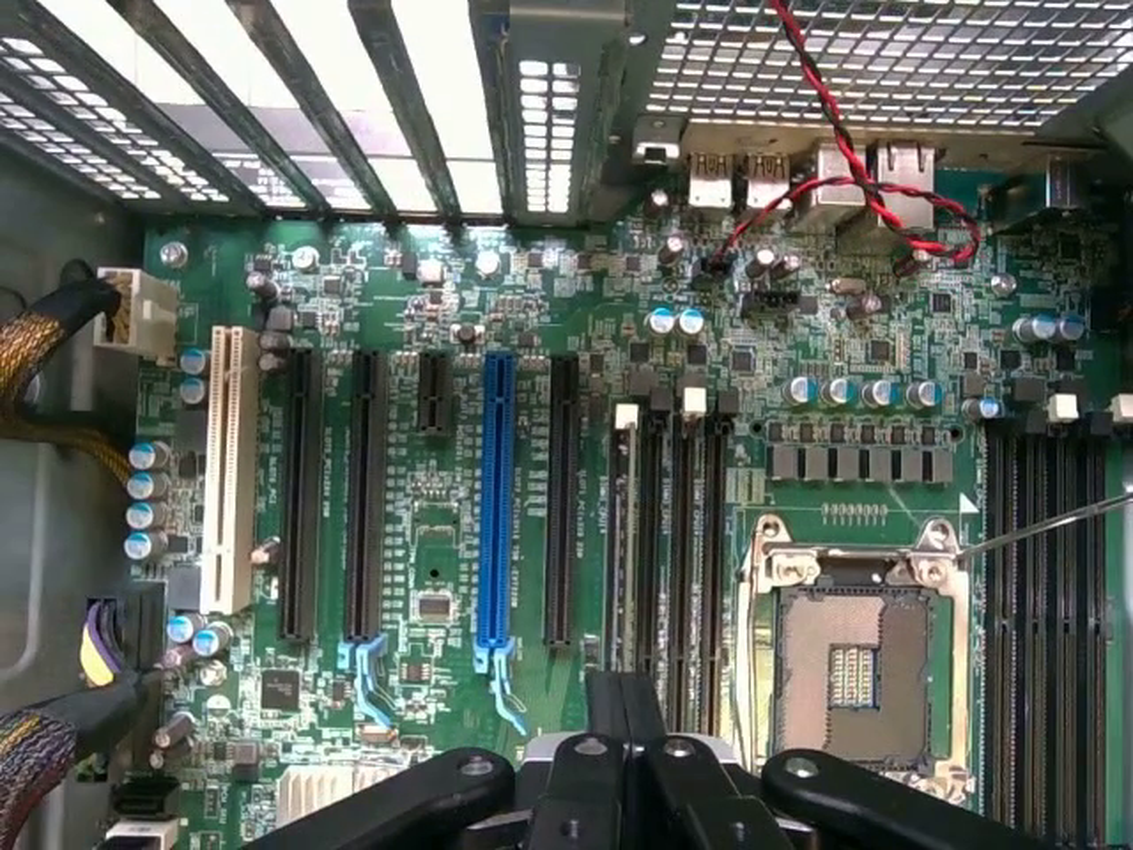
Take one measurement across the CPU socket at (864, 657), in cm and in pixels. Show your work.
Real size ≈ 6.5 cm
Endpoints: (774, 657), (969, 657)
Size in pixels = 969 − 774 = 195 px
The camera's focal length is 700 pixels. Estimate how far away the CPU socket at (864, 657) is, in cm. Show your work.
Depth = focal length × real size / size in pixels = 700 × 6.5 / 195 = 23.3 cm
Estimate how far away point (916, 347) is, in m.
0.23
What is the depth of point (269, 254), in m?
0.22
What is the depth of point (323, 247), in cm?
22.4
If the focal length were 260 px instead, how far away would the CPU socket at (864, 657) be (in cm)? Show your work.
Depth = focal length × real size / size in pixels = 260 × 6.5 / 195 = 8.7 cm
